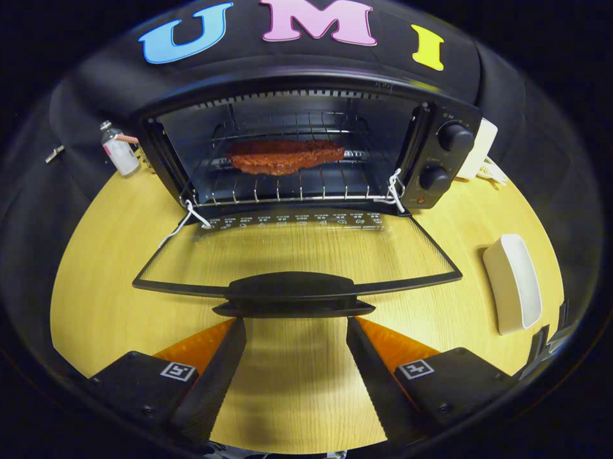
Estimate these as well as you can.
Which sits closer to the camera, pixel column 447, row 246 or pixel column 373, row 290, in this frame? pixel column 373, row 290
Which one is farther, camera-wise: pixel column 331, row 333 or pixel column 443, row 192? pixel column 443, row 192
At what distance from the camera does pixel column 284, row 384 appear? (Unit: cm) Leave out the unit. 14.2
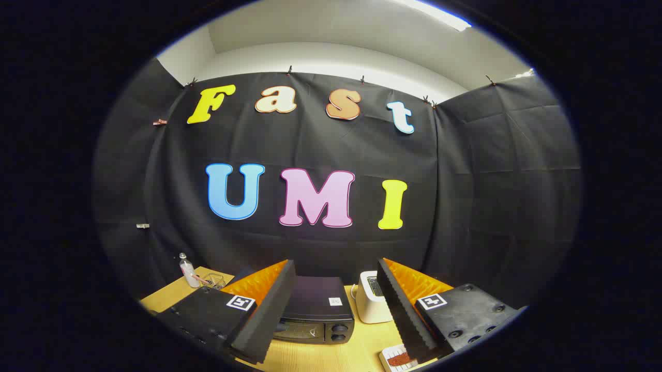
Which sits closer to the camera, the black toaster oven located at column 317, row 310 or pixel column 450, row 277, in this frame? black toaster oven located at column 317, row 310
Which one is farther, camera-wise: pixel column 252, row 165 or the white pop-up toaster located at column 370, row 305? pixel column 252, row 165
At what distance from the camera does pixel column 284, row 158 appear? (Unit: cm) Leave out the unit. 82.0
